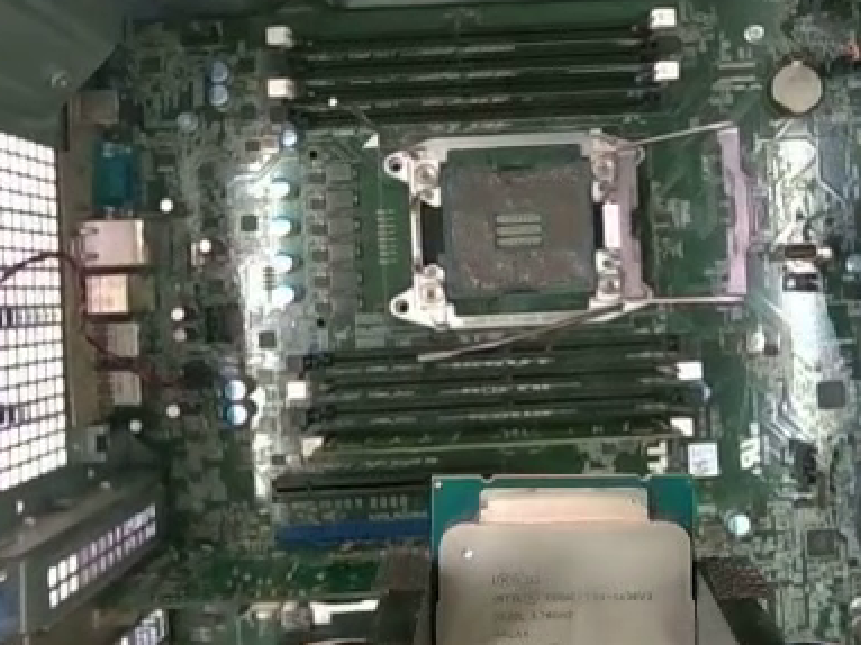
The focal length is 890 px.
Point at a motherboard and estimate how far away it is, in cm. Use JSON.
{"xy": [551, 239], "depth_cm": 35.2}
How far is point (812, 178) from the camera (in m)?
0.359
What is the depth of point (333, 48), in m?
0.354
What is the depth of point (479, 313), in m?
0.353
